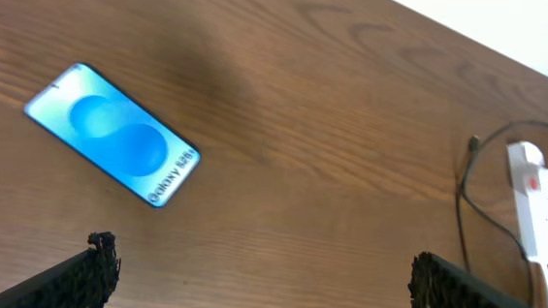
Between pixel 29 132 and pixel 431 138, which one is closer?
pixel 29 132

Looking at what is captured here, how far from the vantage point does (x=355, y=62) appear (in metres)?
0.48

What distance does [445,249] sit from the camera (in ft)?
1.53

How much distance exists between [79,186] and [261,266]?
0.20m

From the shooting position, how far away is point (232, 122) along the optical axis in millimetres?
372

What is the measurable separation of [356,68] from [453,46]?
0.850ft

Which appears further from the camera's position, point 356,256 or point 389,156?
point 389,156

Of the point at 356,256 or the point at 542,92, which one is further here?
the point at 542,92

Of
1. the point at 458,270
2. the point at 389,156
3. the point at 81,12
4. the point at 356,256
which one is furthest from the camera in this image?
the point at 389,156

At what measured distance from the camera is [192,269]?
0.31 meters

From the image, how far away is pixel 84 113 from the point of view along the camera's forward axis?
304 mm

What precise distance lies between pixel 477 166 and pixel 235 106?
43.4cm

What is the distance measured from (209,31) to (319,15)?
0.595ft

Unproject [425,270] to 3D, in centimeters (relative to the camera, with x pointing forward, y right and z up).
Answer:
(9.2, 4.4, -3.4)

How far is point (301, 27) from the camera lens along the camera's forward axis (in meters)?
0.45

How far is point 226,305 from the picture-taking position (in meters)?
0.32

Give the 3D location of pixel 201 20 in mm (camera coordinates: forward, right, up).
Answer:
(388, -90, 165)

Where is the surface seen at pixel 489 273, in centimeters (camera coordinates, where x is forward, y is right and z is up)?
(49.1, 33.2, -18.5)

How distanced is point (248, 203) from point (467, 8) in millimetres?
525

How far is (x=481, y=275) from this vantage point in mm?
483

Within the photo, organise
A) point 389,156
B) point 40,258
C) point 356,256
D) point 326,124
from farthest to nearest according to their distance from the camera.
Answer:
point 389,156
point 326,124
point 356,256
point 40,258

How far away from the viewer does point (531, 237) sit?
51.8 centimetres

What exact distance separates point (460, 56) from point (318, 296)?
1.708 feet
